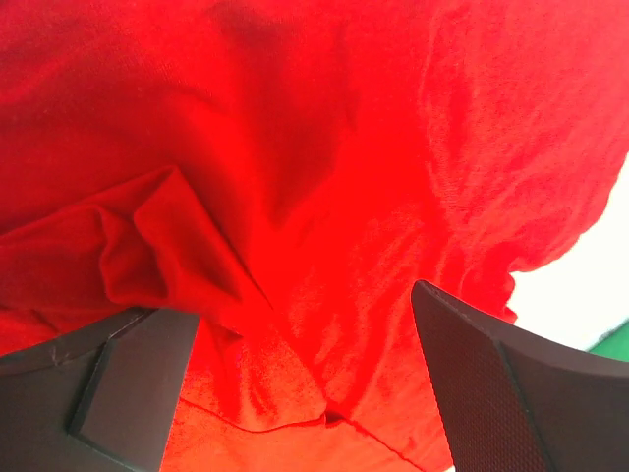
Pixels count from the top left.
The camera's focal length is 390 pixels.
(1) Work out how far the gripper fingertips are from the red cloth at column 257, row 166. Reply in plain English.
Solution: The distance separating the red cloth at column 257, row 166 from the fingertips is 4.9 cm.
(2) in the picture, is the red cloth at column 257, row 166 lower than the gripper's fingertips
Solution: No.
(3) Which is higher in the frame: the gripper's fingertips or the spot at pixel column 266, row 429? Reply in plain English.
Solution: In the frame, the gripper's fingertips appear higher than the spot at pixel column 266, row 429.
